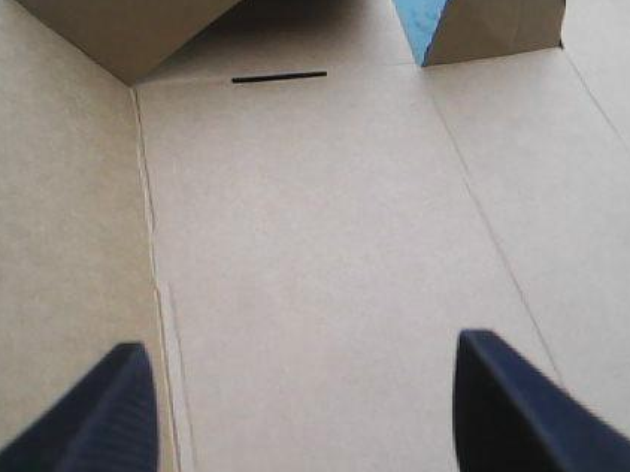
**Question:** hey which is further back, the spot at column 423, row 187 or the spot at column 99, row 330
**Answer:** the spot at column 423, row 187

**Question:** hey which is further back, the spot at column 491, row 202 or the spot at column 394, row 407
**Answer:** the spot at column 491, row 202

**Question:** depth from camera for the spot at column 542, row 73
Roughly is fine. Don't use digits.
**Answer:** forty-eight centimetres

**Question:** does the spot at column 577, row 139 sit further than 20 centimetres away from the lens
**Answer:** yes

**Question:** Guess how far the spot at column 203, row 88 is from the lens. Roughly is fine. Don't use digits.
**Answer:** forty-four centimetres

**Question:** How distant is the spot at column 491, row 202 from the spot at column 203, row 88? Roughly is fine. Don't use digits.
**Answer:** eighteen centimetres

